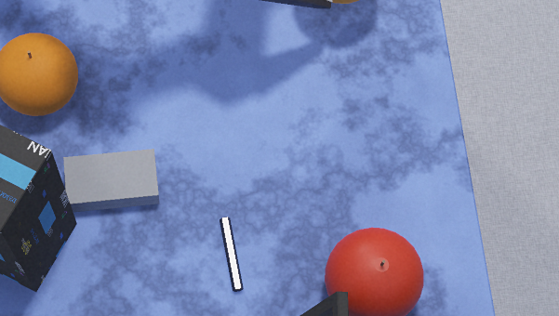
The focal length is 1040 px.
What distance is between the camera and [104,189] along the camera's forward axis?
3.007 ft

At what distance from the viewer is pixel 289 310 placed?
91.5cm

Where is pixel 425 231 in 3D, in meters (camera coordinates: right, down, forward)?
(0.133, 0.067, 0.951)

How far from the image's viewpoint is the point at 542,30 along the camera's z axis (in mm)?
1936

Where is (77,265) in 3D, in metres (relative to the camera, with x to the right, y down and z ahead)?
(-0.178, 0.095, 0.915)

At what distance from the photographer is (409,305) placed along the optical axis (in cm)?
86.8

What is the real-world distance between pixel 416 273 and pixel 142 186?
0.251 m

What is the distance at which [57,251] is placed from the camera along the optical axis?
0.906 m

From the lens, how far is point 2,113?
0.961 metres

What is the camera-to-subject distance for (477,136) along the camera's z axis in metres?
1.848

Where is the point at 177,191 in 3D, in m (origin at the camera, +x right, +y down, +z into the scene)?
(-0.093, 0.031, 0.946)

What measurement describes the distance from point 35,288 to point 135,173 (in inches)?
5.22

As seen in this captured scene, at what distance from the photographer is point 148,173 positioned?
36.42 inches

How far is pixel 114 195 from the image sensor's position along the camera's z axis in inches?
36.03
